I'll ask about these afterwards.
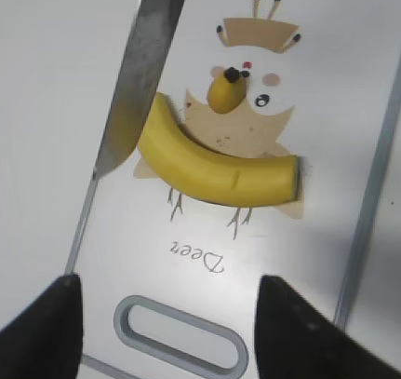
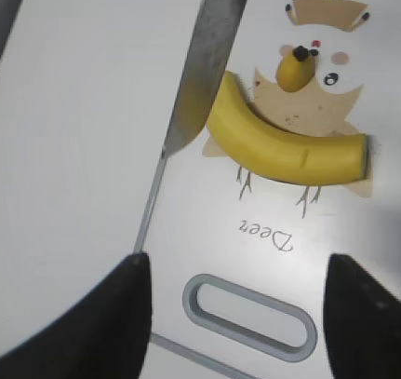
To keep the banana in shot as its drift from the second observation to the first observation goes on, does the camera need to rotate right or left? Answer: Left
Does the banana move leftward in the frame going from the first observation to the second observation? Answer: No
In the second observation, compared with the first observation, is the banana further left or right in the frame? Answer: Right
